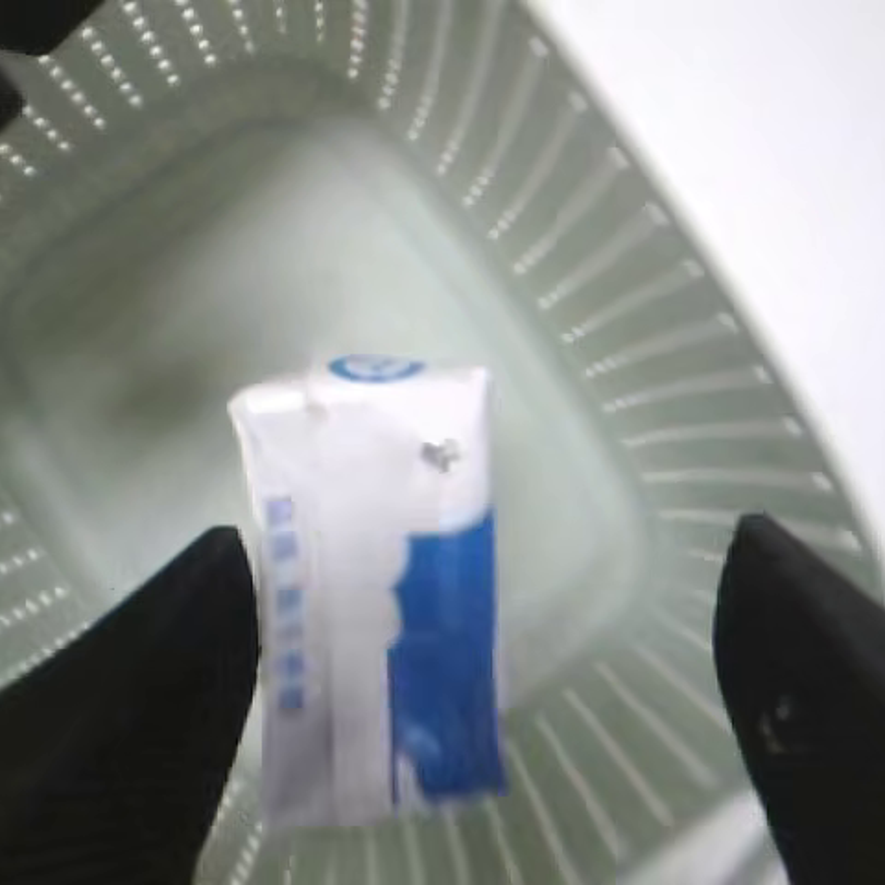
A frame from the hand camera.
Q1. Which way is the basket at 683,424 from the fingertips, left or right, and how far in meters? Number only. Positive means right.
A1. 0.061

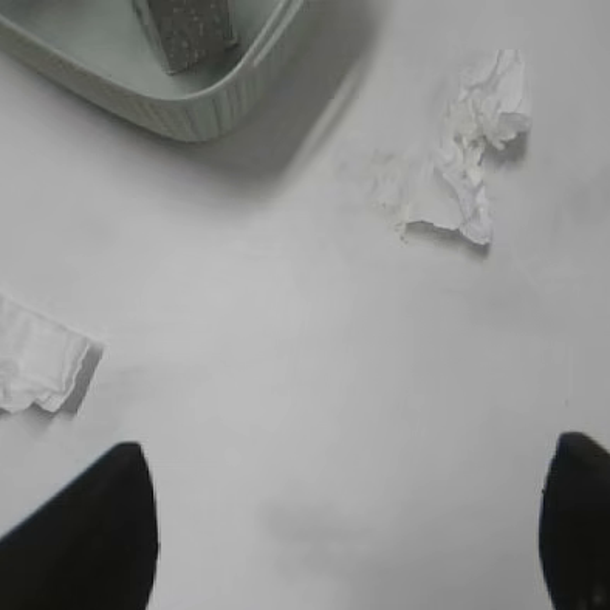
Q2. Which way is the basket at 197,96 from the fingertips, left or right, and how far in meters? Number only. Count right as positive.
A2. -0.058

